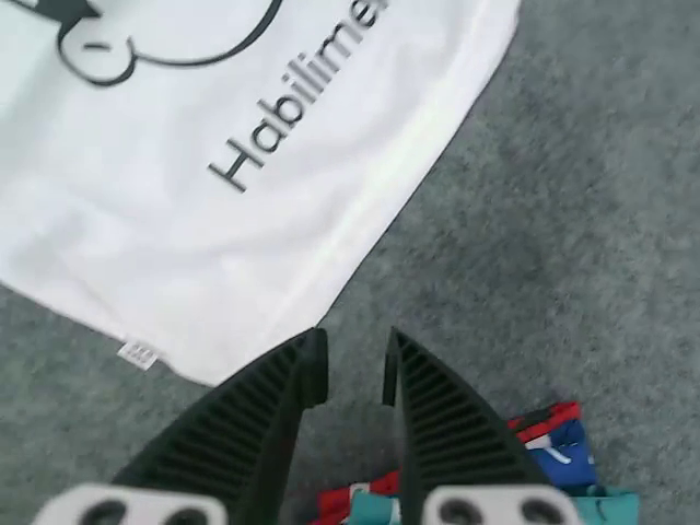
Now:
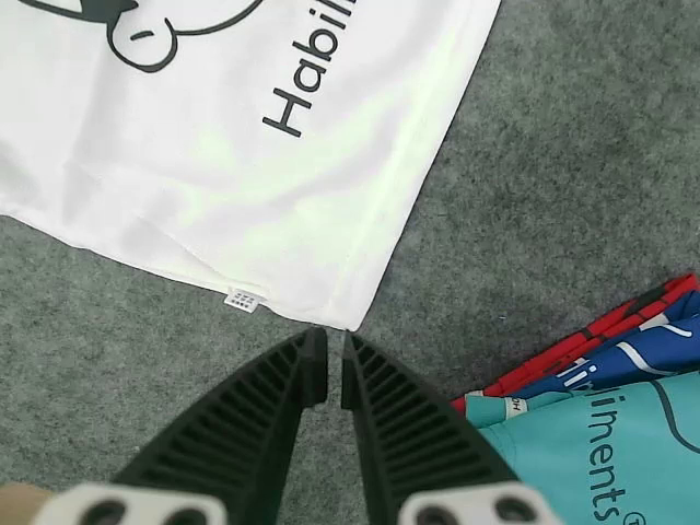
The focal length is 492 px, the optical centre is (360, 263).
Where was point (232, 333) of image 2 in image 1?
[113, 380]
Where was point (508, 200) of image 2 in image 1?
[431, 300]
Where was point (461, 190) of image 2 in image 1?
[390, 282]
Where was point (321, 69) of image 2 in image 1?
[281, 133]
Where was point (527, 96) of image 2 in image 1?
[467, 210]
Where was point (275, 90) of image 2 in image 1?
[228, 141]
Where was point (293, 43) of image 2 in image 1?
[259, 101]
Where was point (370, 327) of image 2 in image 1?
hidden
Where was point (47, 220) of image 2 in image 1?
out of view
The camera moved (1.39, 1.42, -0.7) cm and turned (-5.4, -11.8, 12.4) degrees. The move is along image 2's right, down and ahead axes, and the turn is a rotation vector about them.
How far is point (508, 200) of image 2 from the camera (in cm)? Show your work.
Same point in image 1: (431, 300)
Lens distortion: small
Corrected for the turn = (431, 300) rotated by (5.4, 11.8, -12.4) degrees = (540, 226)
Shift in x = 540 - 508 = 32 px
Pixels from centre = 540 - 360 = 180 px
Depth = (focal length * move right - pixels from centre * move ahead) / shift = (492 * 1.39 - 180 * (-0.7)) / 32 = (683.88 - (-126)) / 32 = 809.88 / 32 = 25.3 cm
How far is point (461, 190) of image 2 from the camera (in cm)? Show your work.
Same point in image 1: (390, 282)
Lens distortion: small
Corrected for the turn = (390, 282) rotated by (5.4, 11.8, -12.4) degrees = (492, 217)
Shift in x = 492 - 461 = 31 px
Pixels from centre = 492 - 360 = 132 px
Depth = (focal length * move right - pixels from centre * move ahead) / shift = (492 * 1.39 - 132 * (-0.7)) / 31 = (683.88 - (-92.4)) / 31 = 776.28 / 31 = 25.0 cm
